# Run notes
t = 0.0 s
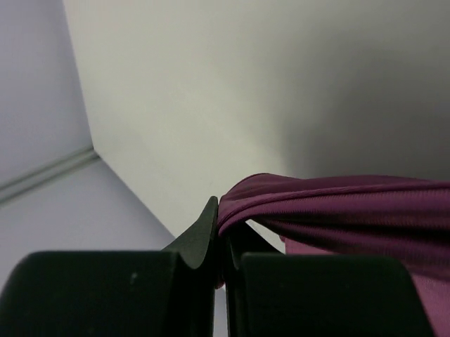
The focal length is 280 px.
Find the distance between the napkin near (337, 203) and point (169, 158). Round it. 29 centimetres
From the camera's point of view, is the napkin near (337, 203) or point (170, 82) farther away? point (170, 82)
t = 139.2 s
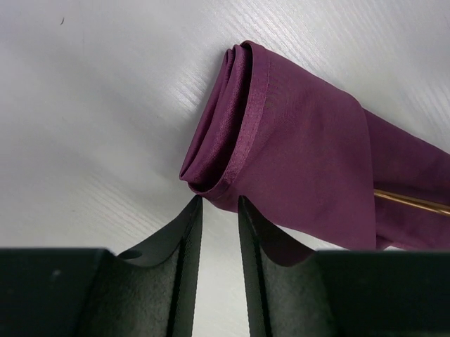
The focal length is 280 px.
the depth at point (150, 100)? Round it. 15 centimetres
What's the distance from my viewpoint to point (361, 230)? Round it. 19 centimetres
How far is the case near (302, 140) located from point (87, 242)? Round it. 14 centimetres
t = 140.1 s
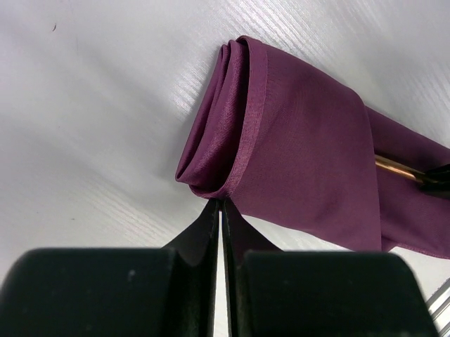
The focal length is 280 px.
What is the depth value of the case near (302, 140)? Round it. 15 centimetres
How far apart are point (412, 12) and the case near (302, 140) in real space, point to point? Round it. 11 centimetres
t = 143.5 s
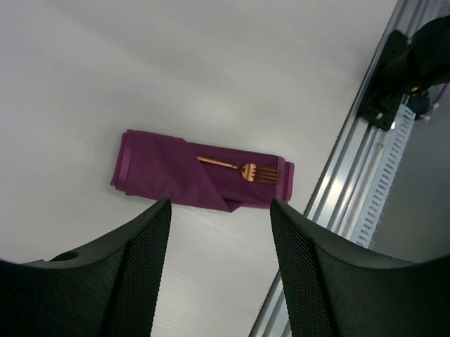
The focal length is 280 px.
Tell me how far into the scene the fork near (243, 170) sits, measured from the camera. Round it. 41 centimetres
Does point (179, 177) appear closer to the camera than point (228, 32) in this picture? yep
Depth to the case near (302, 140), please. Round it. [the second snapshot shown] 16 centimetres
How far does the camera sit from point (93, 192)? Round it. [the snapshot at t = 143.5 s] 37 centimetres
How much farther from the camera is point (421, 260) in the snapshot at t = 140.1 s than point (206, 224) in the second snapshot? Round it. 6 centimetres
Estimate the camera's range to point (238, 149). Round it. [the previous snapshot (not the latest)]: 13 centimetres
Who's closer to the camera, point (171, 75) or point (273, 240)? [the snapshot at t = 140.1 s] point (171, 75)
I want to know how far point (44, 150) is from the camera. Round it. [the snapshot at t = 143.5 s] 36 centimetres
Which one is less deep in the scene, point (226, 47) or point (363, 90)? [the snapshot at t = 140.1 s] point (226, 47)
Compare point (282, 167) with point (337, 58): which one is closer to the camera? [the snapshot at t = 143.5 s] point (282, 167)
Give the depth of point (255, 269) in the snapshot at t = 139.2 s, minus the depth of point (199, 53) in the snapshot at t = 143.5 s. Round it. -34 centimetres
